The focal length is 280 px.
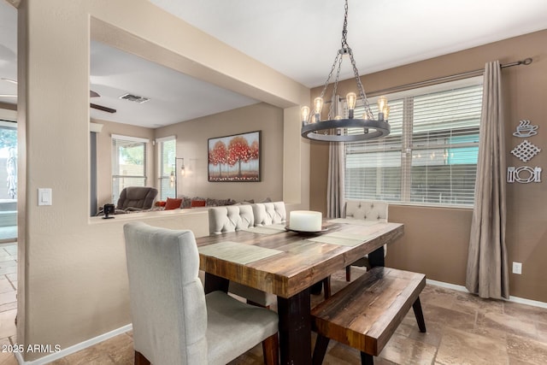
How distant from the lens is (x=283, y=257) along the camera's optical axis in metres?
1.51

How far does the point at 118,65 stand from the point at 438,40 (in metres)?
3.58

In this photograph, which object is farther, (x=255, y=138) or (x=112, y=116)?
(x=112, y=116)

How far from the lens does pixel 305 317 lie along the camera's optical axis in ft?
4.99

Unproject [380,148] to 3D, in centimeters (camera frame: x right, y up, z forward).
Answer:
(143, 46, 369)

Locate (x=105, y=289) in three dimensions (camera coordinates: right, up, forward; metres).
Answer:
(-1.28, -0.82, 2.12)

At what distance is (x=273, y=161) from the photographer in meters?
4.66

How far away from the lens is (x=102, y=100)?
471cm

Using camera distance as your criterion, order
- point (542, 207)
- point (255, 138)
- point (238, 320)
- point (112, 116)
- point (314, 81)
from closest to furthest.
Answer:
point (238, 320) < point (542, 207) < point (314, 81) < point (255, 138) < point (112, 116)

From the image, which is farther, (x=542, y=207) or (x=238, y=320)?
(x=542, y=207)

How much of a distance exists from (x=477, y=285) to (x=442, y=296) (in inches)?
14.4

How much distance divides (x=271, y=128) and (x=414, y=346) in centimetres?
353

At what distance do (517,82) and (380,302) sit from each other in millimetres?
2686

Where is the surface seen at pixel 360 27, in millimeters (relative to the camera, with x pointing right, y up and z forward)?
(834, 1488, 2662)

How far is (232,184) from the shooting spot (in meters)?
5.33

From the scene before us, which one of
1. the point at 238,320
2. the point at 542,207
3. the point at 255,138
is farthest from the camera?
the point at 255,138

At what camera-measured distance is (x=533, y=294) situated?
271 centimetres

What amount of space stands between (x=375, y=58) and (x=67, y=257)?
359 centimetres

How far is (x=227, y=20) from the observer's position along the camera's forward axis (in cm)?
252

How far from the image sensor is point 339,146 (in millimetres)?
3820

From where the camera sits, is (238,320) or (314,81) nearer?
(238,320)

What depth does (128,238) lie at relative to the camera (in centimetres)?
131

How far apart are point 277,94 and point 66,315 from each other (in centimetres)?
309
